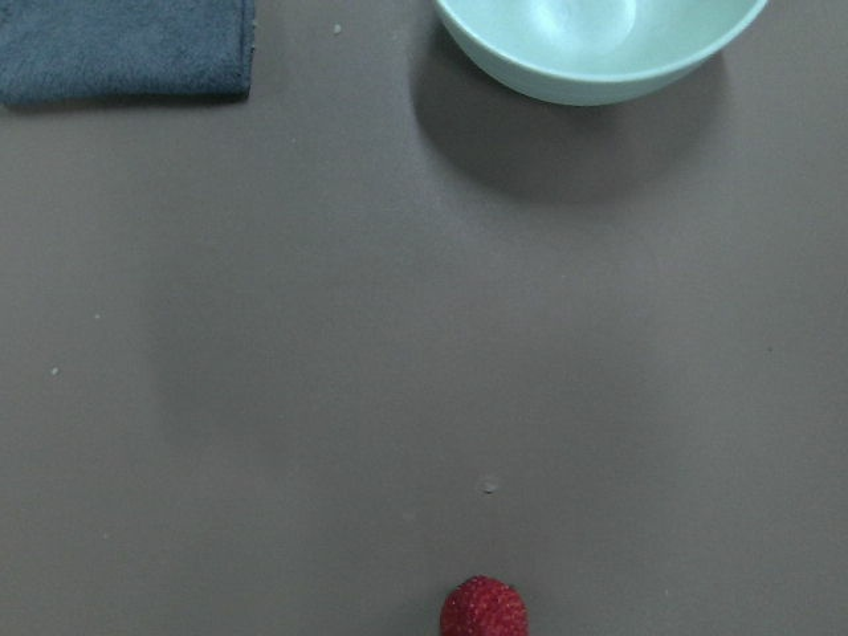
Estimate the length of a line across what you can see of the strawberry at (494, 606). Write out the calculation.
Physical span ≈ 2.9 cm
Edges: (443, 606), (524, 606)
Apparent span = 524 - 443 = 81 px
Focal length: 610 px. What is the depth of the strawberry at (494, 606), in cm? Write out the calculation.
Distance = focal length * physical span / apparent span = 610 * 2.9 / 81 = 21.8 cm
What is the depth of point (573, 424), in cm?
24.7
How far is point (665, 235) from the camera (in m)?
0.256
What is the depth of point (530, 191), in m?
0.262
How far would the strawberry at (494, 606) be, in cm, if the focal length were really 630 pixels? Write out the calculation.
Distance = focal length * physical span / apparent span = 630 * 2.9 / 81 = 22.6 cm
